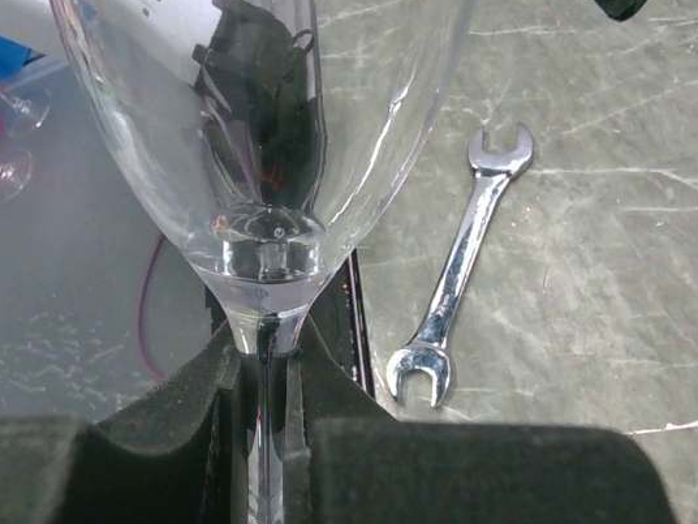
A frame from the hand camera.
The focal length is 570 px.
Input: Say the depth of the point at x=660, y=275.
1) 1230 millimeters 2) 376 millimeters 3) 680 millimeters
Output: 2
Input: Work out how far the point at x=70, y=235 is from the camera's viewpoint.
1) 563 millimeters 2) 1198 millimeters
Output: 1
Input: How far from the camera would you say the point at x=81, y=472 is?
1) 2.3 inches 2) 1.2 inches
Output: 2
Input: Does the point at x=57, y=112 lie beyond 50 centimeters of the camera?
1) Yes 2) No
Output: 1
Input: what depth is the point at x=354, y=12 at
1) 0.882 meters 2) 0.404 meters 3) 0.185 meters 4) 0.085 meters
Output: 4
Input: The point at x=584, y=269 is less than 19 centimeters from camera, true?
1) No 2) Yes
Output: 1
